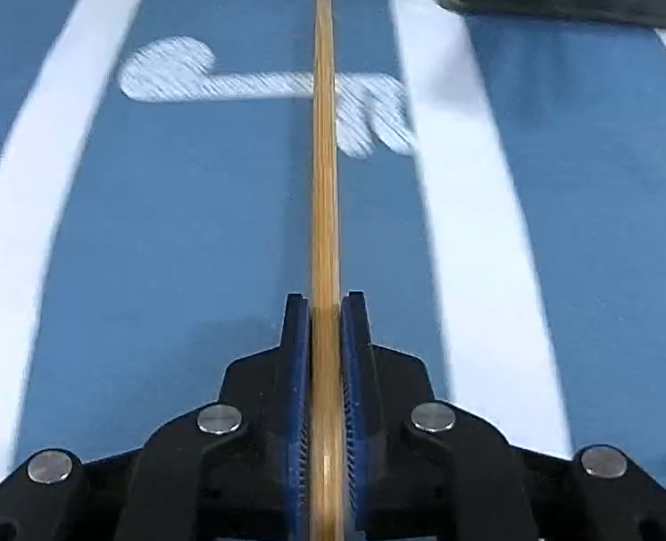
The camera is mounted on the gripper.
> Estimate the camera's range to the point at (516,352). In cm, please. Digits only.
13.4
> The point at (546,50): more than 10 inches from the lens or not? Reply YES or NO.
NO
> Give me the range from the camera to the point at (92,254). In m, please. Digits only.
0.139
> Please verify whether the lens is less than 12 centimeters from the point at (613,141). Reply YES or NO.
NO
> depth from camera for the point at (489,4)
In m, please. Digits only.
0.200
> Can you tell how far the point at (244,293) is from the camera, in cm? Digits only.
13.8
